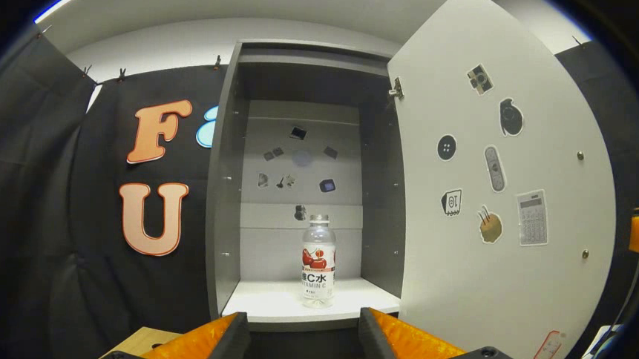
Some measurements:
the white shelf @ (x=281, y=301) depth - 43.5 cm.
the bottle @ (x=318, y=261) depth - 41.1 cm.
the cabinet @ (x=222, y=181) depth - 40.6 cm.
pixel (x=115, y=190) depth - 76.9 cm.
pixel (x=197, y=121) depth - 92.5 cm.
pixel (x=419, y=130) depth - 41.7 cm.
